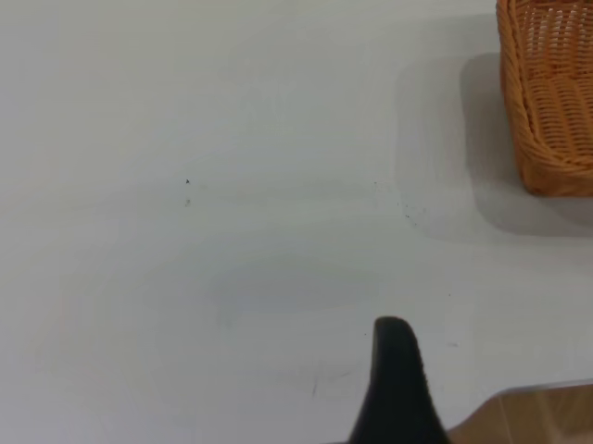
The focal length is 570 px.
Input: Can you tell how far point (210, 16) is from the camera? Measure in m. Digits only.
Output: 0.594
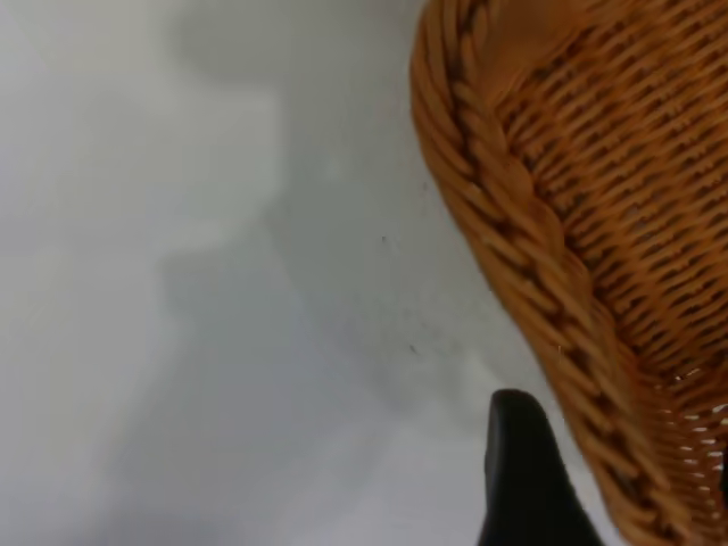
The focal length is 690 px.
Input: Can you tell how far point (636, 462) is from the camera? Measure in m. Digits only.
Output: 0.172
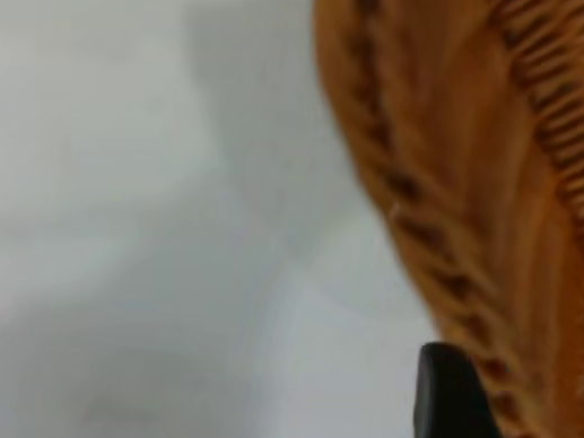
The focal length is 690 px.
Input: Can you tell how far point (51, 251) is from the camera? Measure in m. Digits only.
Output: 0.264
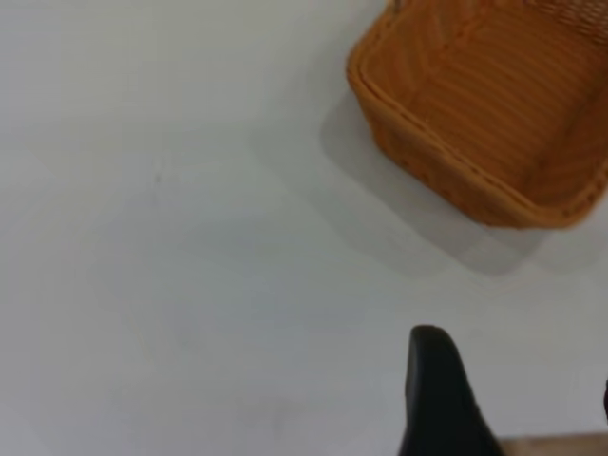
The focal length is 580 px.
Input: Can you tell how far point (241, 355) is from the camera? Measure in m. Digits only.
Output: 0.421
